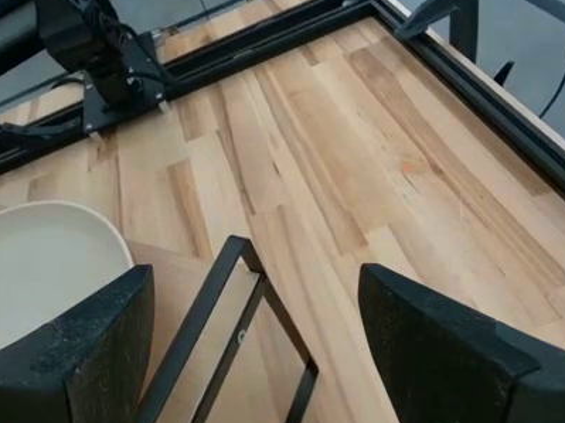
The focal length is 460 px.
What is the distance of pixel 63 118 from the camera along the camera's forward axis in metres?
0.65

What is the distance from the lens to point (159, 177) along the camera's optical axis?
540 millimetres

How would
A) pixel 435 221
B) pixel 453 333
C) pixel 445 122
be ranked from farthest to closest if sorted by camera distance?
pixel 445 122 > pixel 435 221 > pixel 453 333

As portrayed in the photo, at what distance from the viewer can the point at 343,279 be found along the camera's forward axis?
401 mm

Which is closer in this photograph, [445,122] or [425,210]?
[425,210]

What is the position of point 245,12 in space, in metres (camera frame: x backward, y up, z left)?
(-0.735, 0.323, 0.061)

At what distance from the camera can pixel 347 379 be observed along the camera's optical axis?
34.8 cm

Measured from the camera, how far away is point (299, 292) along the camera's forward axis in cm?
40.3

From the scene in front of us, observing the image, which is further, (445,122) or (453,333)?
(445,122)

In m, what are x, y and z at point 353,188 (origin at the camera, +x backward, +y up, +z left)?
(-0.461, 0.022, -0.067)

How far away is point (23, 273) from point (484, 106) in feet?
1.41

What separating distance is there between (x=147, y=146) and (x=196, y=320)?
42.8 cm

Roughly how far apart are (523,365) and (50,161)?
0.66 m

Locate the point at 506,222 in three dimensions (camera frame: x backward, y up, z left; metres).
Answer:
(-0.403, -0.009, -0.181)

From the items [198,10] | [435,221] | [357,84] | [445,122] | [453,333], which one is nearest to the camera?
[453,333]

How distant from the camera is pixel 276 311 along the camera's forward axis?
0.28m

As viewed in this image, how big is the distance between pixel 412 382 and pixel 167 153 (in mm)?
516

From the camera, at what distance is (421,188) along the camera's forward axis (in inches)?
17.43

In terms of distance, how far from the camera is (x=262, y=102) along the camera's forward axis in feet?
1.91

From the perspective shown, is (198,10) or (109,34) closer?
(109,34)

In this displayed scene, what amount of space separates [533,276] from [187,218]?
12.31 inches

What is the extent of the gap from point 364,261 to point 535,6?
2033mm

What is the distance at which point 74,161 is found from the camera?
0.60 meters
